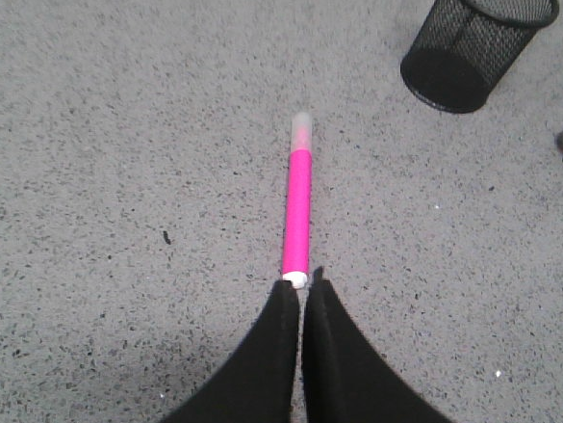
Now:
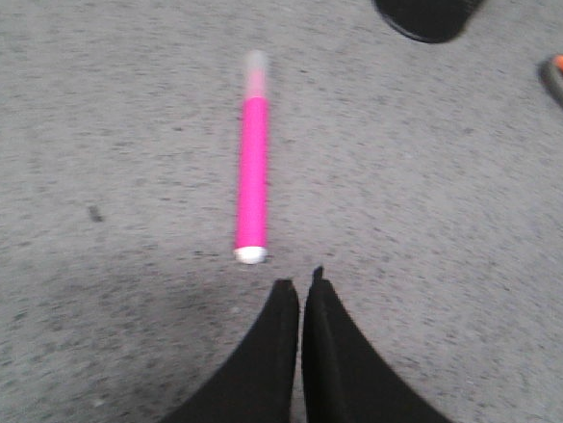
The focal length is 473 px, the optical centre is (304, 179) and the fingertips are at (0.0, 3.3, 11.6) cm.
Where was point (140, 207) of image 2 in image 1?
[202, 234]
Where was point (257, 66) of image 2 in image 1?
[302, 125]
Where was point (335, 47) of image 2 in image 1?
[369, 113]
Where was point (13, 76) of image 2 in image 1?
[107, 126]
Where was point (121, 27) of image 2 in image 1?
[192, 92]
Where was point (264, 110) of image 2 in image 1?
[307, 160]
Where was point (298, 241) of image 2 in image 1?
[337, 273]
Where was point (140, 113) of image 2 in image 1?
[206, 159]
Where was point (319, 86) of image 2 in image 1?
[356, 144]
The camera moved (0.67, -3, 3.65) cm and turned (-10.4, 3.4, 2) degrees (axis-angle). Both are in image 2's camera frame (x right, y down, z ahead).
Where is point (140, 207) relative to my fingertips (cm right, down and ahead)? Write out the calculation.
In image 1: (202, 234)
Lens distortion: small
Corrected for the turn = (202, 234) rotated by (10.4, -3.4, -2) degrees = (173, 152)
Disparity in y = 152 - 207 = -55 px
Pixels from centre = 152 - 179 = -27 px
Depth = (focal length * move down - pixels from centre * move ahead) / disparity = (473 * (-3) - (-27) * 3.65) / (-55) = (-1419 - (-98.55)) / (-55) = -1320.45 / (-55) = 24.0 cm
Right of the camera = (x - centre x) * depth / focal length = (140 - 304) * 24.0 / 473 = -8.3 cm
Down from the camera = (y - centre y) * depth / focal length = (207 - 179) * 24.0 / 473 = 1.4 cm
From the fingertips = (right, down, depth) - fingertips = (-8.3, 1.4, 24.0) - (0.0, 3.3, 11.6) = (-8.3, -1.9, 12.4) cm
Between the fingers? no
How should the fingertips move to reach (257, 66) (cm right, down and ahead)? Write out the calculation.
In image 1: (302, 125)
Lens distortion: small
Corrected for the turn = (302, 125) rotated by (10.4, -3.4, -2) degrees = (270, 36)
Disparity in y = 36 - 66 = -30 px
Pixels from centre = 36 - 179 = -143 px
Depth = (focal length * move down - pixels from centre * move ahead) / disparity = (473 * (-3) - (-143) * 3.65) / (-30) = (-1419 - (-521.95)) / (-30) = -897.05 / (-30) = 29.9 cm
Right of the camera = (x - centre x) * depth / focal length = (257 - 304) * 29.9 / 473 = -3.0 cm
Down from the camera = (y - centre y) * depth / focal length = (66 - 179) * 29.9 / 473 = -7.1 cm
From the fingertips = (right, down, depth) - fingertips = (-3.0, -7.1, 29.9) - (0.0, 3.3, 11.6) = (-3.0, -10.4, 18.3) cm
Between the fingers? no
